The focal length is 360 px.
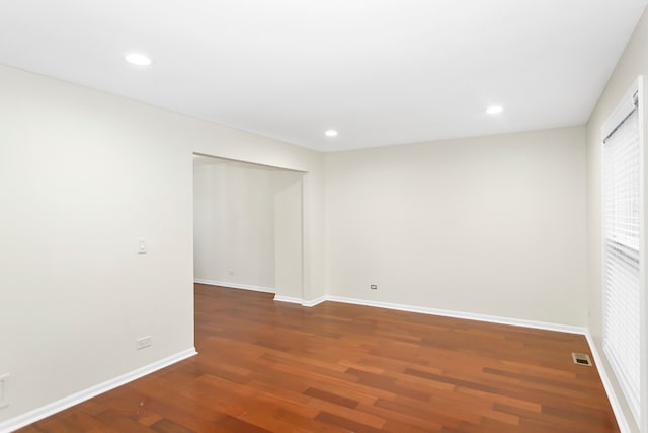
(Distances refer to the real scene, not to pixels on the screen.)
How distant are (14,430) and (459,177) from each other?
16.7 ft

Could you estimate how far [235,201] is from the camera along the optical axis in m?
7.19

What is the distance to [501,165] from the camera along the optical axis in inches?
185

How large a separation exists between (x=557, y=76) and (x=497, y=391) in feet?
8.22

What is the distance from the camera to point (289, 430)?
2.45 metres

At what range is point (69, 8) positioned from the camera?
5.79 feet

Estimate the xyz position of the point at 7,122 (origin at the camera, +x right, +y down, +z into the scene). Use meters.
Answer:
(-2.14, -0.64, 2.44)

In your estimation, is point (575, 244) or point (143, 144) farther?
point (575, 244)

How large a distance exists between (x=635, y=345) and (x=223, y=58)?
10.2 feet

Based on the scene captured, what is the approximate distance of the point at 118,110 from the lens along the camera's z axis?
3.10 m

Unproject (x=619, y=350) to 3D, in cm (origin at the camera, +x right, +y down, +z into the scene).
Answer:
(209, 95, 256)

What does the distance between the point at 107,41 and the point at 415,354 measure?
3671mm

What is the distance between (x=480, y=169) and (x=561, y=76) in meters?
2.20

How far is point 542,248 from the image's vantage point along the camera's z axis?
449 cm

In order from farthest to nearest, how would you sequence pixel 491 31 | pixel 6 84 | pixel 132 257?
pixel 132 257 > pixel 6 84 > pixel 491 31

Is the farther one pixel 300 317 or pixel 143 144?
pixel 300 317

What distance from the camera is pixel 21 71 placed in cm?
251

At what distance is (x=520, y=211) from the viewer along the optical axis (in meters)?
4.61

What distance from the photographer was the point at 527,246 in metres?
4.57

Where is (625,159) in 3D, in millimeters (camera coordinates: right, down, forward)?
(2009, -378, 2412)

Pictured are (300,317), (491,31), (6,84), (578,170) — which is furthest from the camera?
(300,317)

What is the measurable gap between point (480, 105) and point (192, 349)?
376 centimetres

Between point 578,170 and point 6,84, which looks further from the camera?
point 578,170
